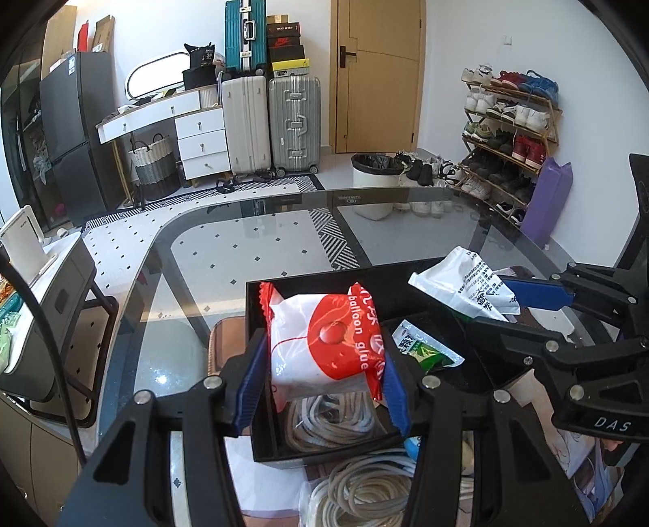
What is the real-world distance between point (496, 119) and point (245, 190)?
167.9 cm

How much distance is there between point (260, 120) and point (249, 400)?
5.654 ft

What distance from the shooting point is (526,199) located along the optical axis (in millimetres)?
1042

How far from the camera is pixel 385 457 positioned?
104mm

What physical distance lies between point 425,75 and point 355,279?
2630mm

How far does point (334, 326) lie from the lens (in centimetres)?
10.5

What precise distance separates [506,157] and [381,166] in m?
0.802

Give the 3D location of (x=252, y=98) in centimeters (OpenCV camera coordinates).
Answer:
(-45.2, -109.9, 127.7)

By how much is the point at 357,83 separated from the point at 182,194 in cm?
173.2

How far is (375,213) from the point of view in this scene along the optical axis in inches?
16.87

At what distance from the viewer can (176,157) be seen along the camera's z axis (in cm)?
155.1

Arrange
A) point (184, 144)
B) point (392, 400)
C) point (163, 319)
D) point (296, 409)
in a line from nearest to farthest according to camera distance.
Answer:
point (392, 400) → point (296, 409) → point (163, 319) → point (184, 144)

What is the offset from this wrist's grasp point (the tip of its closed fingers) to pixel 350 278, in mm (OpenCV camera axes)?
(21, -28, 53)

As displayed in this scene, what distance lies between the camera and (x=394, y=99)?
1.894m

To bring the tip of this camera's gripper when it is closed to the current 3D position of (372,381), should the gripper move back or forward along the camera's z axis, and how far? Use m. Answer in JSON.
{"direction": "back", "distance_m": 0.032}

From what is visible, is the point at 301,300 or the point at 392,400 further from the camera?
the point at 301,300

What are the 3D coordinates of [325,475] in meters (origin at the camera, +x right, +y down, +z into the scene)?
(0.002, 0.142, 0.128)

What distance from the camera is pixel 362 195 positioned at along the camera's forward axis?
47.0cm

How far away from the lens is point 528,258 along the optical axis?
0.332m

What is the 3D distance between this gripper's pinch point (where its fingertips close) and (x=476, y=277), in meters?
0.099

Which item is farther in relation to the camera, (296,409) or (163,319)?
(163,319)

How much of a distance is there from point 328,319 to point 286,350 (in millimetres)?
23

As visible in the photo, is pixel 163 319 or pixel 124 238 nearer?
pixel 163 319

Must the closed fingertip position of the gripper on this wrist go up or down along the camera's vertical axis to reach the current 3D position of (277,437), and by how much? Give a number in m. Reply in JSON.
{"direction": "down", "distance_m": 0.063}

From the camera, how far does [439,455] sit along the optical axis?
4.5 cm

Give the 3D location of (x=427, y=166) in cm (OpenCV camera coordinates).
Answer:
(78.7, -77.3, 164.5)

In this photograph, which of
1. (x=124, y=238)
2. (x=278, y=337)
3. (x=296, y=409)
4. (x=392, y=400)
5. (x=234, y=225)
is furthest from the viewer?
(x=124, y=238)
